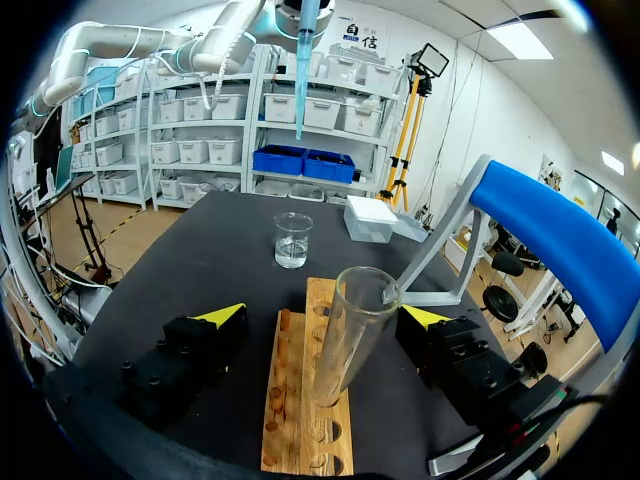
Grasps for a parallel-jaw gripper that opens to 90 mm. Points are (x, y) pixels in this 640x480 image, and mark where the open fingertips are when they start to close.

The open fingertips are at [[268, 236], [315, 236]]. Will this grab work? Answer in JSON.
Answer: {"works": true}

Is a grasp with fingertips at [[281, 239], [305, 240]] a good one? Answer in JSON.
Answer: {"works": false, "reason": "too_narrow"}

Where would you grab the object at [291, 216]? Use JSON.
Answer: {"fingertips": [[267, 233], [316, 238]]}

